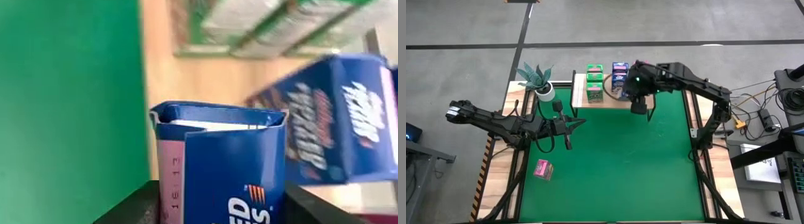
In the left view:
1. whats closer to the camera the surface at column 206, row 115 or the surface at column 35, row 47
The surface at column 206, row 115.
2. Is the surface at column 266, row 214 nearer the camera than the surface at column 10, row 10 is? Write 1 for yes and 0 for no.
1
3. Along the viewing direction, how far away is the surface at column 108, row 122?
0.409 m.
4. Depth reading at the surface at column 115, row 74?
0.425 m.
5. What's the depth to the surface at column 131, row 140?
0.413 m.
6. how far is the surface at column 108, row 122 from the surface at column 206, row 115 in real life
0.331 m.
